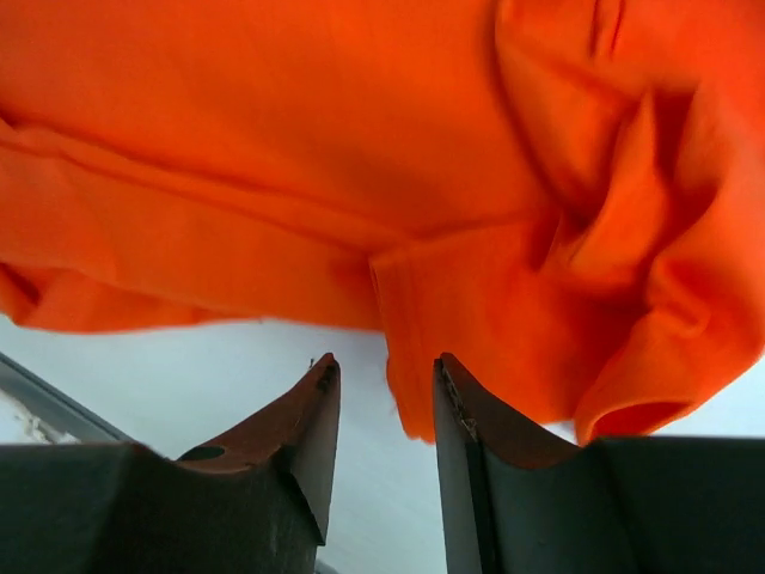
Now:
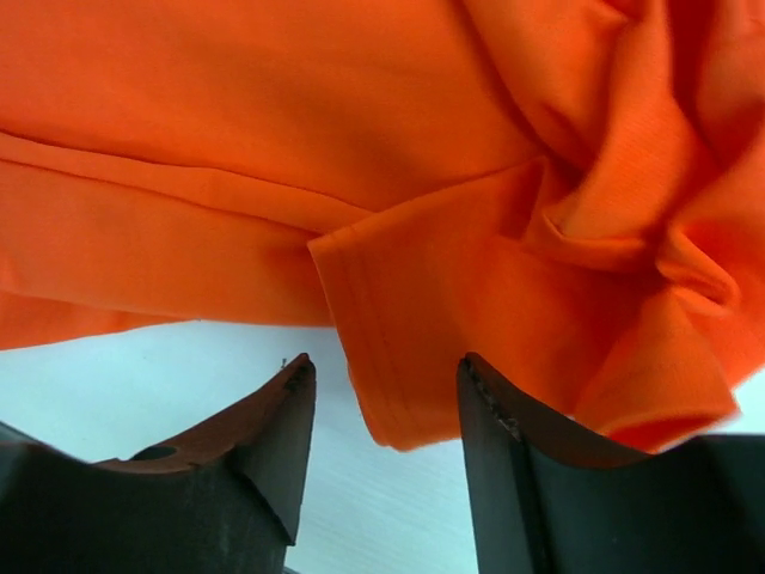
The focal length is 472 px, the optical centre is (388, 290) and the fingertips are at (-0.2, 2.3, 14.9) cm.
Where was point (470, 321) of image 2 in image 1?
[495, 333]
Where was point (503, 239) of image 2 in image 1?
[525, 269]
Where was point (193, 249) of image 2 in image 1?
[272, 259]
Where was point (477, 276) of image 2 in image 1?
[500, 297]
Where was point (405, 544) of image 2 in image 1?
[420, 538]
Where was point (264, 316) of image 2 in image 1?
[327, 319]
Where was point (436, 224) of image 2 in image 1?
[472, 253]
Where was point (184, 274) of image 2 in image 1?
[262, 279]
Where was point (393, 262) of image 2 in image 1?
[436, 280]
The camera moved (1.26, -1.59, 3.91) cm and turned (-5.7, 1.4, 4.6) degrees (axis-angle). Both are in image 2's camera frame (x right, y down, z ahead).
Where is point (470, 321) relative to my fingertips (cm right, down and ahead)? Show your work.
In image 1: (495, 333)
Lens distortion: small
Corrected for the turn = (495, 333) rotated by (5.7, -1.4, -4.6) degrees = (484, 278)
Parallax in y = 278 - 321 = -43 px
Pixels from centre = 278 - 290 = -12 px
Depth = (focal length * move down - pixels from centre * move ahead) / parallax = (472 * (-1.59) - (-12) * 3.91) / (-43) = (-750.48 - (-46.92)) / (-43) = -703.56 / (-43) = 16.4 cm
Right of the camera = (x - centre x) * depth / focal length = (470 - 388) * 16.4 / 472 = 2.8 cm
Down from the camera = (y - centre y) * depth / focal length = (321 - 290) * 16.4 / 472 = 1.1 cm
Offset = (right, down, depth) - fingertips = (2.8, 1.1, 16.4) - (-0.2, 2.3, 14.9) = (3.0, -1.2, 1.5) cm
Between the fingers? no
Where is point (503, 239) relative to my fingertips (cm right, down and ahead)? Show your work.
In image 1: (525, 269)
Lens distortion: small
Corrected for the turn = (525, 269) rotated by (5.7, -1.4, -4.6) degrees = (510, 211)
Parallax in y = 211 - 239 = -28 px
Pixels from centre = 211 - 290 = -79 px
Depth = (focal length * move down - pixels from centre * move ahead) / parallax = (472 * (-1.59) - (-79) * 3.91) / (-28) = (-750.48 - (-308.89)) / (-28) = -441.59 / (-28) = 15.8 cm
Right of the camera = (x - centre x) * depth / focal length = (503 - 388) * 15.8 / 472 = 3.8 cm
Down from the camera = (y - centre y) * depth / focal length = (239 - 290) * 15.8 / 472 = -1.7 cm
Offset = (right, down, depth) - fingertips = (3.8, -1.7, 15.8) - (-0.2, 2.3, 14.9) = (4.0, -4.0, 0.9) cm
Between the fingers? no
